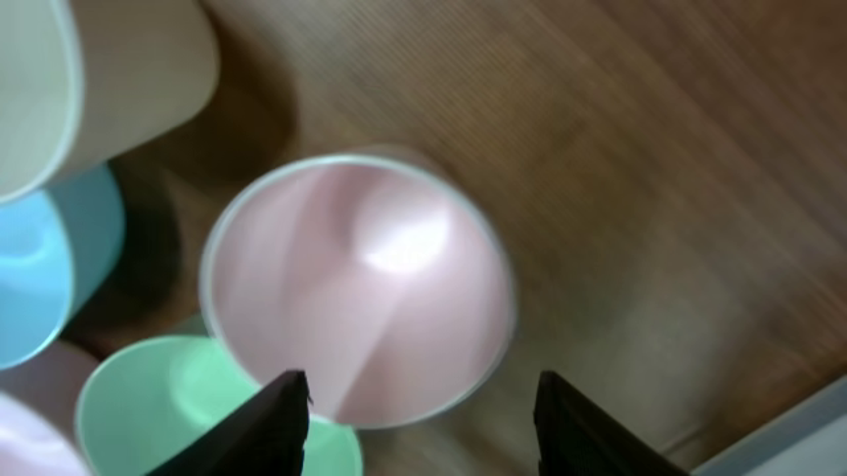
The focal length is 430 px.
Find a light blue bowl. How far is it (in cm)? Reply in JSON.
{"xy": [62, 222], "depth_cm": 14.3}
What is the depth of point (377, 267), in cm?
18.9
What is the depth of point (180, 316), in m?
0.209
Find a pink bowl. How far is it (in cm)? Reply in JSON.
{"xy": [357, 291], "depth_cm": 17.2}
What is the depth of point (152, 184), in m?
0.185
